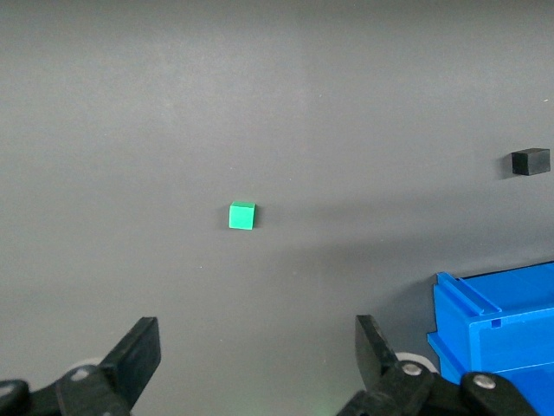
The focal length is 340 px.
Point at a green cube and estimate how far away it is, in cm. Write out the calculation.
Location: (241, 211)
Endpoints: (240, 228), (242, 202)
Size in the image = √((242 − 240)² + (228 − 202)²) = 26 px
Real size ≈ 4.2 cm
Distance = focal length × real size ÷ size in the image = 340 × 4.2 ÷ 26 = 54.9 cm
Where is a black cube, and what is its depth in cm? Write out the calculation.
Location: (530, 162)
Endpoints: (530, 148), (531, 174)
Size in the image = √((531 − 530)² + (174 − 148)²) = 26 px
Real size ≈ 4.1 cm
Distance = focal length × real size ÷ size in the image = 340 × 4.1 ÷ 26 = 53.6 cm
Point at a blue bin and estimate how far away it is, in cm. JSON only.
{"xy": [495, 316], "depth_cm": 44.3}
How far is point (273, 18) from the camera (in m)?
0.490
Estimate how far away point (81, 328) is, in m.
0.595
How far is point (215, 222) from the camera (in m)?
0.557
